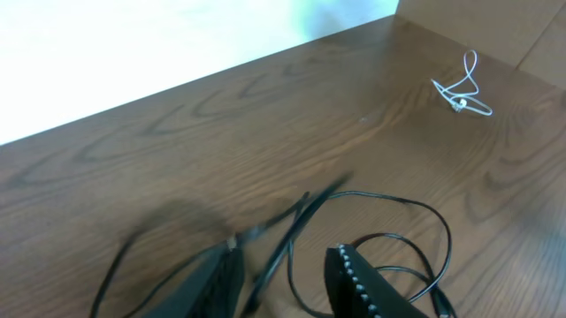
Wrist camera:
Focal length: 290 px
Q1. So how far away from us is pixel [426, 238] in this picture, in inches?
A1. Roughly 16.2 in from the viewpoint.

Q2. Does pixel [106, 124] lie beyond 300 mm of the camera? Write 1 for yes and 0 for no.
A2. 1

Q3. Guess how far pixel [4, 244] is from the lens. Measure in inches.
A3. The camera is 14.3 in from pixel [4, 244].

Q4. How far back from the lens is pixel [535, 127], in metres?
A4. That's 0.613 m.

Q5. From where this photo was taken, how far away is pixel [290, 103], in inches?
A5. Looks like 23.7 in.

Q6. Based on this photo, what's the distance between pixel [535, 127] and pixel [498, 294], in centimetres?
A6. They're about 43.7 cm apart.

